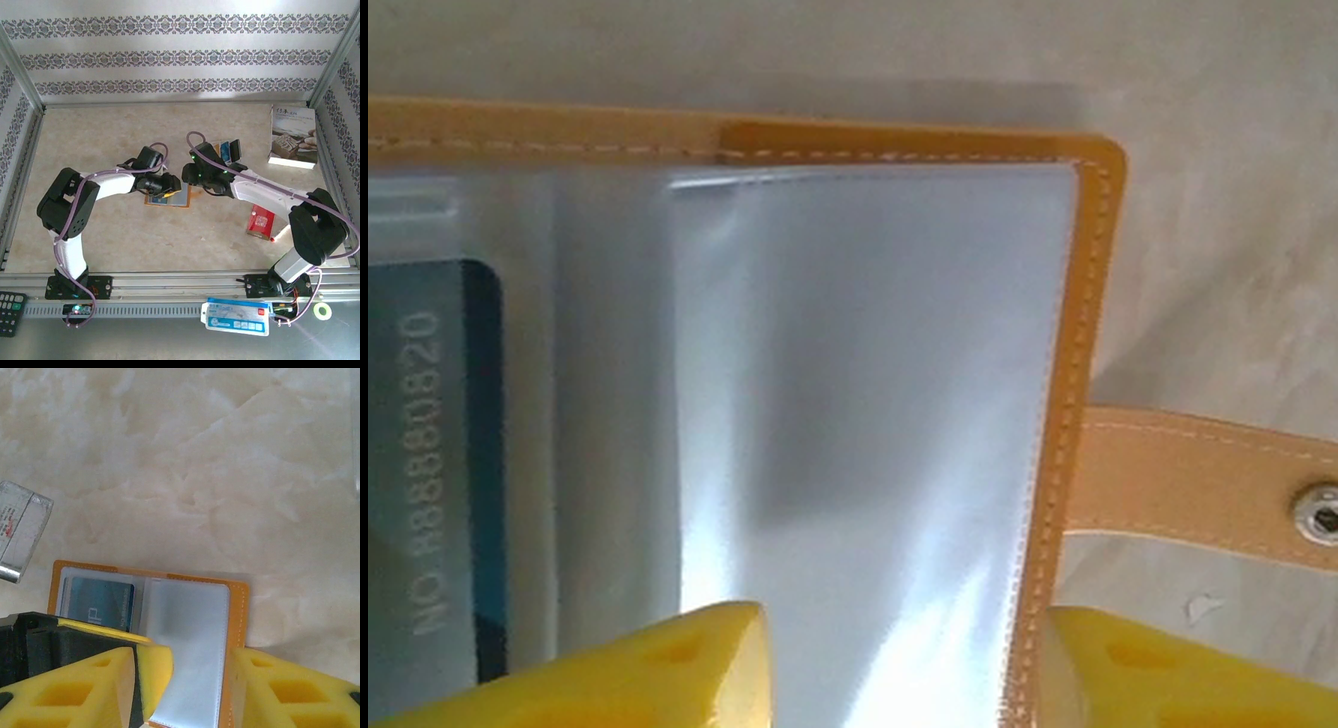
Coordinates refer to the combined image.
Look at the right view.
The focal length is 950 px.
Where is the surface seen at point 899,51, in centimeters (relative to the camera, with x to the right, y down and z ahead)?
(0.5, -3.5, 10.2)

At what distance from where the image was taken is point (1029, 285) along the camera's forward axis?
0.376ft

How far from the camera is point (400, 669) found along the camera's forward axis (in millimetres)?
78

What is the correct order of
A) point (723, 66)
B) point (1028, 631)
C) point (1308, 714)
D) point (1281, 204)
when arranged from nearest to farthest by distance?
point (1308, 714), point (723, 66), point (1028, 631), point (1281, 204)

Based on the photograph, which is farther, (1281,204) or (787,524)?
(1281,204)

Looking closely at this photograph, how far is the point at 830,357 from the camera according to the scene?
98 mm

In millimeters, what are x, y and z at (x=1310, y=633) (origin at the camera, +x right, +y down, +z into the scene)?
(116, 69, 238)

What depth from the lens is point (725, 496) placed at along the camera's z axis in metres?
0.094

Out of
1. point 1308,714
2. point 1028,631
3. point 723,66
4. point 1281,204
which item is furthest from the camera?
point 1281,204

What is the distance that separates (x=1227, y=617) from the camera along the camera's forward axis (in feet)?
0.661

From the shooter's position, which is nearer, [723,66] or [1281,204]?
[723,66]

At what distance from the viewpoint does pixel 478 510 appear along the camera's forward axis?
0.078 meters

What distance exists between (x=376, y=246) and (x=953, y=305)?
0.060 metres

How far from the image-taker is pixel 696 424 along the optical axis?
3.53 inches

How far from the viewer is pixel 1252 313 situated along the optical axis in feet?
0.560

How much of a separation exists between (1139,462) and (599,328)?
0.087 m

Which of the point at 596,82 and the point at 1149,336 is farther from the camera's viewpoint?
the point at 1149,336

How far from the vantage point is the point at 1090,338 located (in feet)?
0.415

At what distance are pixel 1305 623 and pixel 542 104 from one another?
0.740 feet

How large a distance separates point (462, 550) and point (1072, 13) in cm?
9.4

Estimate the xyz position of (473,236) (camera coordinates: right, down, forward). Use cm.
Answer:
(-2.8, -1.0, 7.1)

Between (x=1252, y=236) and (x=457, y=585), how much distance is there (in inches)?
5.47
